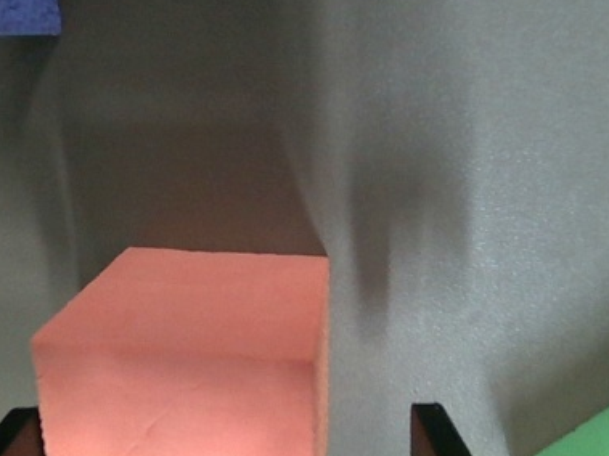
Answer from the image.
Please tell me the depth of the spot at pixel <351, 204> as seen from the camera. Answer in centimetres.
Approximately 17.8cm.
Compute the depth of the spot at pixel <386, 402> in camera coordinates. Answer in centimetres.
Approximately 19.6cm.
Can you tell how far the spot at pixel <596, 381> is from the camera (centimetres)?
Approximately 18.9cm.
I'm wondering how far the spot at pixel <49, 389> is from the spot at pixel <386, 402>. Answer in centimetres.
Approximately 10.4cm.
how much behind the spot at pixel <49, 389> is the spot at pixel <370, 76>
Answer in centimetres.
Approximately 3.5cm.
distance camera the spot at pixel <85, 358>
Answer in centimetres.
Approximately 12.9cm.
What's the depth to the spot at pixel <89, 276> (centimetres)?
Approximately 19.0cm.
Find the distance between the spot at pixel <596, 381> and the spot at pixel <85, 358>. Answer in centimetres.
Approximately 14.5cm.
